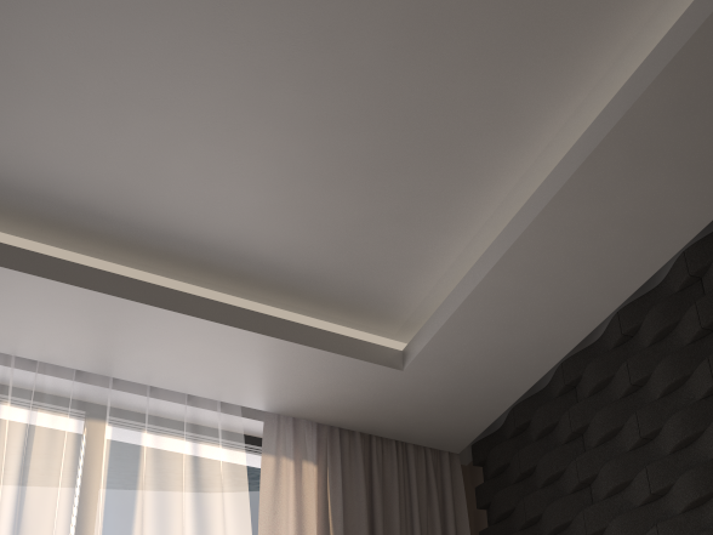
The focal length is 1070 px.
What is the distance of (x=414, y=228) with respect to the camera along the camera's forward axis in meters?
3.65

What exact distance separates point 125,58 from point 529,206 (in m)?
1.29

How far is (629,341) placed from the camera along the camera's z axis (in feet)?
12.2

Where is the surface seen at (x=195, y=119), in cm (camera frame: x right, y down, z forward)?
(-47, -43, 318)

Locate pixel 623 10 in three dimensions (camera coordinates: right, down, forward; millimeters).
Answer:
(720, -691, 2842)

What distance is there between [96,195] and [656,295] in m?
1.89

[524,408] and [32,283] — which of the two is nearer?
[32,283]

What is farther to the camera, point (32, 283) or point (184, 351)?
point (184, 351)

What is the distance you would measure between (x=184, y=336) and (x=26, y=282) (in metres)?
0.59

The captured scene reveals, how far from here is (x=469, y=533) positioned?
15.0ft

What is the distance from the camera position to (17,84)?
3049mm

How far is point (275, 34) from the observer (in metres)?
2.90

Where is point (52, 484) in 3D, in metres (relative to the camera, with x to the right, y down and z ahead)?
(-1.05, 0.75, 3.76)

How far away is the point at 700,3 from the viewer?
8.75ft

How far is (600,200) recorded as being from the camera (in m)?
3.24

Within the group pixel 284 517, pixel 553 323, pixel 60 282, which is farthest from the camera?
pixel 284 517

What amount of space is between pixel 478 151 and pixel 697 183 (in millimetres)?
676

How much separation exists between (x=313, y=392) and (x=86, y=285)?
1.06 m

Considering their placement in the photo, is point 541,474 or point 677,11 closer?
point 677,11

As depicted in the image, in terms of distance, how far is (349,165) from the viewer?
336 centimetres

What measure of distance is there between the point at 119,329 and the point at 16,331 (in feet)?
1.16

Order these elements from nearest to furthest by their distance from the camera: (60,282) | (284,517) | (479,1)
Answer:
1. (479,1)
2. (60,282)
3. (284,517)

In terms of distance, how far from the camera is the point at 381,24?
2878 millimetres
